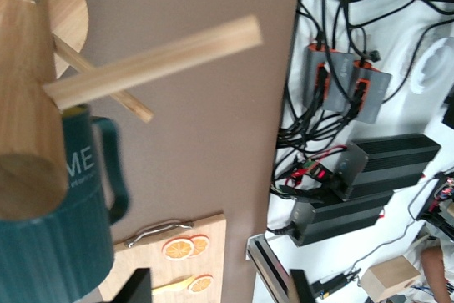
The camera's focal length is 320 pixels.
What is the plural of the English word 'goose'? Geese
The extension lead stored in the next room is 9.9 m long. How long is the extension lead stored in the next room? 9.9 m
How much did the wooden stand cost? The photo can't tell us what the wooden stand cost.
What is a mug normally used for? A mug is normally used for drinking hot beverages such as coffee or tea.
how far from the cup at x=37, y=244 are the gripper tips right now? Approximately 3.5 inches.
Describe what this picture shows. A wooden stand with pegs and a dark teal mug are on a brown surface near a board with orange slices, with black cables and electronic boxes off to the right.
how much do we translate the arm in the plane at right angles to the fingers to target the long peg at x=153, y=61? Move 0.8 inches left and 4.1 inches up.
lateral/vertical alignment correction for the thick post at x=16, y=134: The move is 2.0 inches left and 3.1 inches up.
